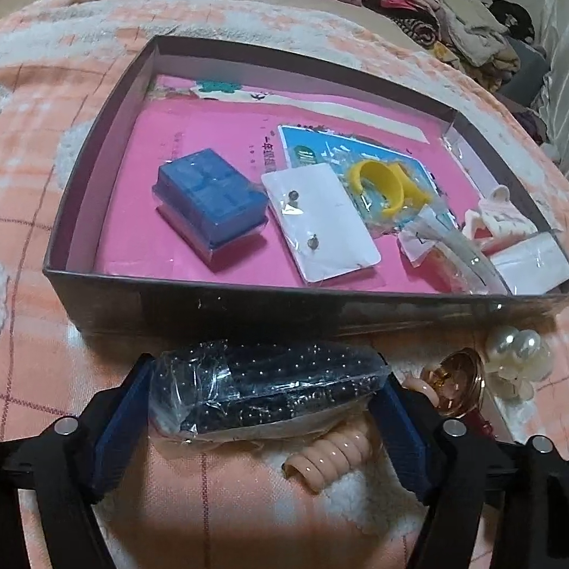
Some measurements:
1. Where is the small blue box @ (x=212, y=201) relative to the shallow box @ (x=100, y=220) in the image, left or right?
right
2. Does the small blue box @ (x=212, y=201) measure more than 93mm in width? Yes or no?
no
